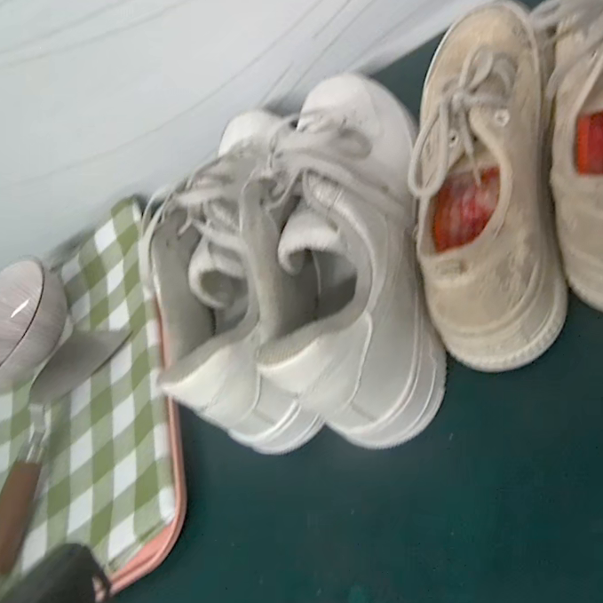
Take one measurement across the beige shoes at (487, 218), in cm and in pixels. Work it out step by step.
Real size ~ 23.4 cm
Opposite edges: (470, 13), (500, 371)
Size in pixels = sqrt((500 - 470)**2 + (371 - 13)**2) = 359 px
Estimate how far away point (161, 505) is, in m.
0.412
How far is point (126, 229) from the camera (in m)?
0.585
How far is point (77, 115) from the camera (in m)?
0.541
